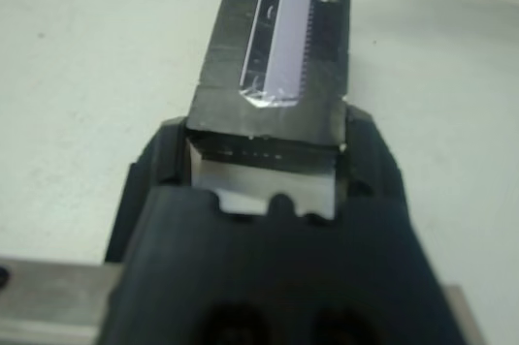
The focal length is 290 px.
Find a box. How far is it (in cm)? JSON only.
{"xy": [268, 109], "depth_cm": 10.3}
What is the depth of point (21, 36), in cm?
19.0
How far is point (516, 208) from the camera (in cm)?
13.9
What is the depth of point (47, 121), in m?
0.15
